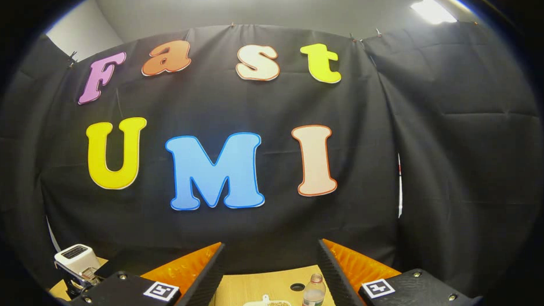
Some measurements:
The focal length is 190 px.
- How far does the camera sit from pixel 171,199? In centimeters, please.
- Roughly 58.0 cm
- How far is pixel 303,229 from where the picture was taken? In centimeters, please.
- Roughly 65.4 cm
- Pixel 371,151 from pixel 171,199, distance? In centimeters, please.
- Roughly 82.7 cm
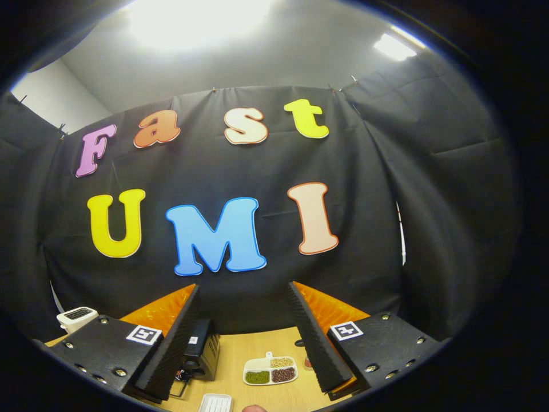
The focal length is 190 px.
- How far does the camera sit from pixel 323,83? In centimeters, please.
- Roughly 95.6 cm
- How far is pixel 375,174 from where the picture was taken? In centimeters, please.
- Roughly 73.1 cm
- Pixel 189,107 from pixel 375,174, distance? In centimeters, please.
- Roughly 94.2 cm
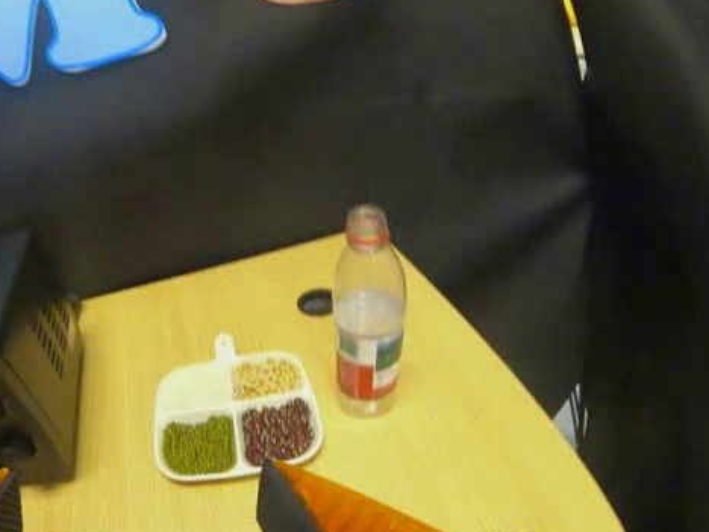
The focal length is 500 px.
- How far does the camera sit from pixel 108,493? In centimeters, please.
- Roughly 35.5 cm
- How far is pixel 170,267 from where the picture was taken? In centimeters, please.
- Roughly 62.2 cm
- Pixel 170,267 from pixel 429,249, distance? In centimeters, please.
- Roughly 39.3 cm
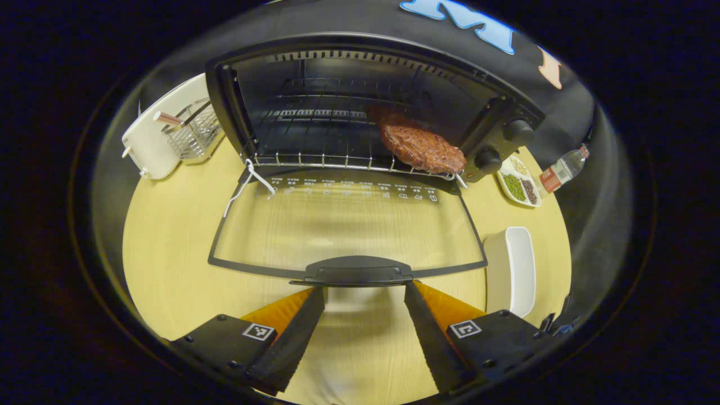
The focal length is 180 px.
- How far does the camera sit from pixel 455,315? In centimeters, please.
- Roughly 7.7 cm
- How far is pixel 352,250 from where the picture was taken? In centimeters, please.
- Roughly 18.6 cm
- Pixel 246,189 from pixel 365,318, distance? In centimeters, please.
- Roughly 22.4 cm
